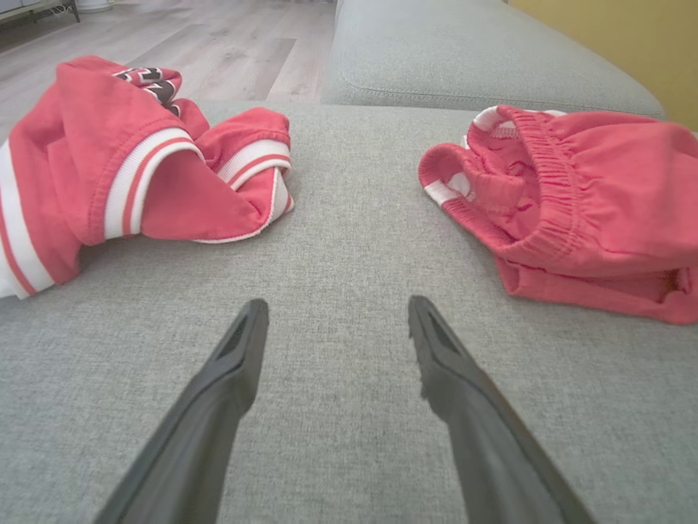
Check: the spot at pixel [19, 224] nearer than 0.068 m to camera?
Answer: No.
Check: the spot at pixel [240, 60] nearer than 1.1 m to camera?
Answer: No.
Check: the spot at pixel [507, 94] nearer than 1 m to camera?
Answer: Yes.
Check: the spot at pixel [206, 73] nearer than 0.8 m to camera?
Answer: No.
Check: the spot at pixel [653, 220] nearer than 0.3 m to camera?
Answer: Yes.
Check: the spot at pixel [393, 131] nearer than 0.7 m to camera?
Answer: Yes.
